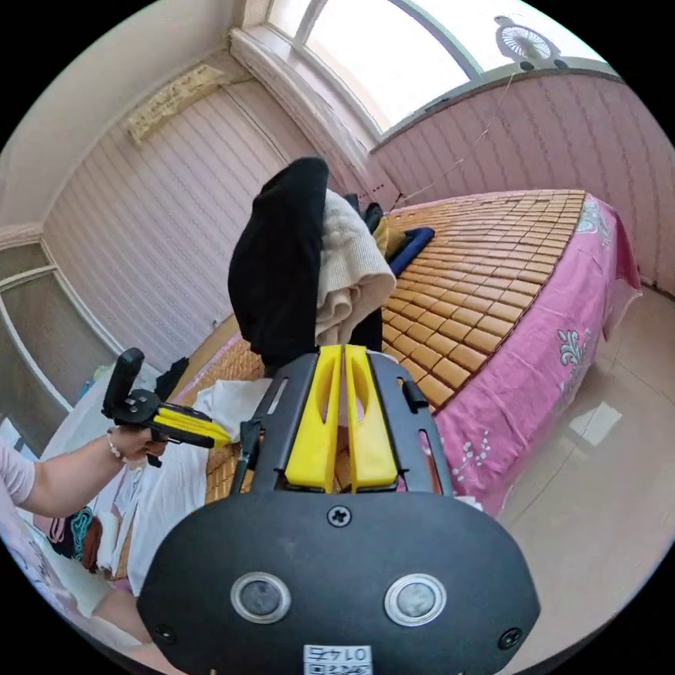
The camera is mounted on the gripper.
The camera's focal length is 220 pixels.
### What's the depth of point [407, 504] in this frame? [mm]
43 millimetres

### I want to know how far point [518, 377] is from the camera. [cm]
15.7 centimetres

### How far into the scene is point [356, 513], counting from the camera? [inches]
1.7 inches

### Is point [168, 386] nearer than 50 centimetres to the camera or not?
nope

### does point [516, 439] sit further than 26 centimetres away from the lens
nope

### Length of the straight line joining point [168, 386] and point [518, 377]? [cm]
183.9 centimetres

